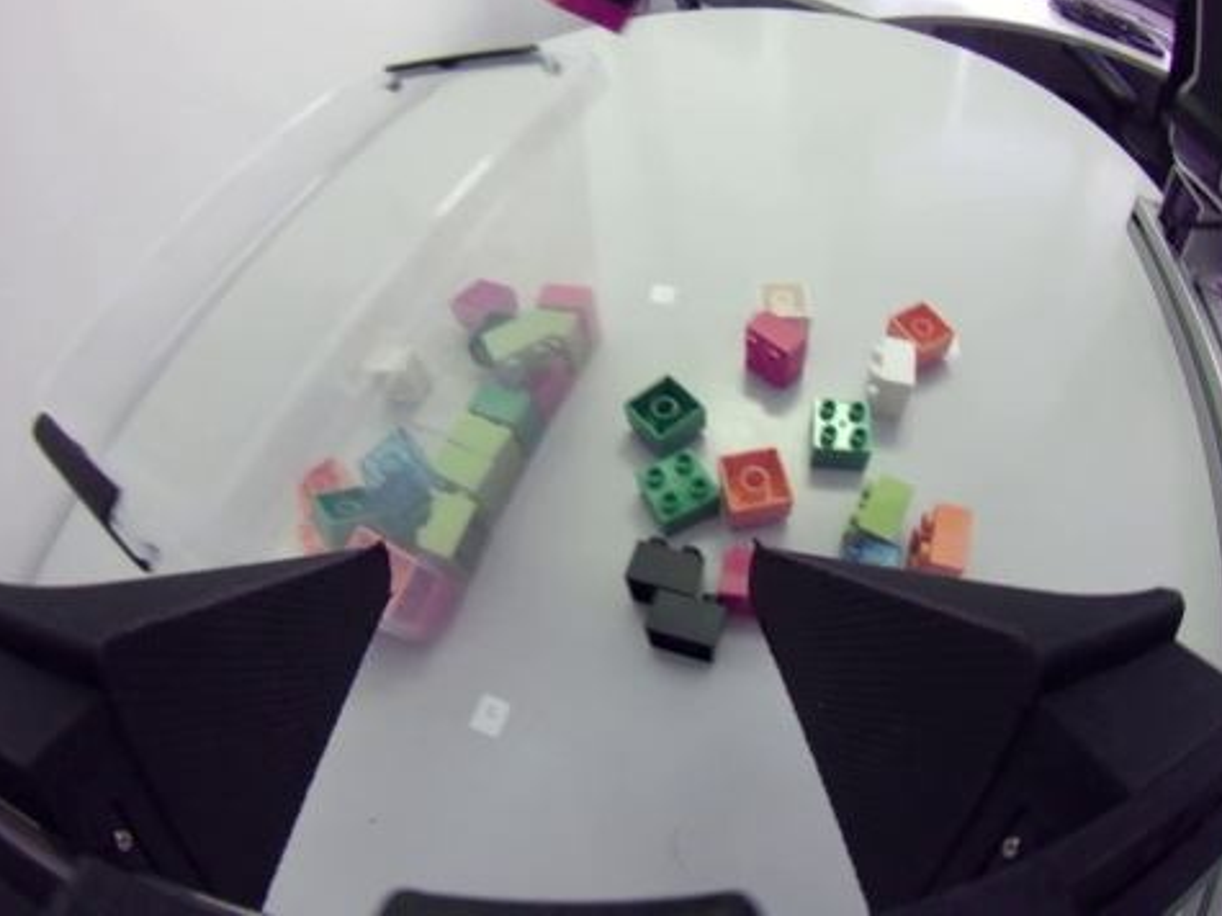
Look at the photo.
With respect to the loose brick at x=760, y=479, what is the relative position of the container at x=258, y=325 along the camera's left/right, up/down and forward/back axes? 27.0 centimetres to the left, then 8.2 centimetres up, then 2.3 centimetres forward
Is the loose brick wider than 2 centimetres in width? yes
